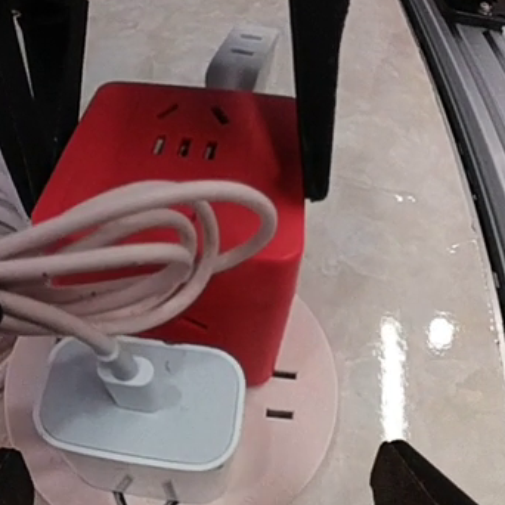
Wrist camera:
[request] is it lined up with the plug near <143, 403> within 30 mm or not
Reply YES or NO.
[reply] YES
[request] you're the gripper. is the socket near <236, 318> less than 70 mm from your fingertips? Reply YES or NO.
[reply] YES
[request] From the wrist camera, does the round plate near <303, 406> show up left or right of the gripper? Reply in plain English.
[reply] For alignment with the round plate near <303, 406>, the direction of travel is right.
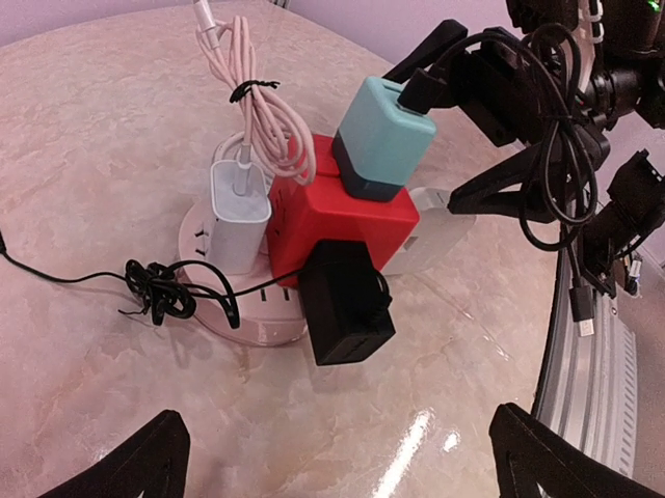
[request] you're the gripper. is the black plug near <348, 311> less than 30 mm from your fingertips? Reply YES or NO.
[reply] NO
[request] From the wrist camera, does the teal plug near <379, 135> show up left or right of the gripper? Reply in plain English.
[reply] For alignment with the teal plug near <379, 135>, the direction of travel is right.
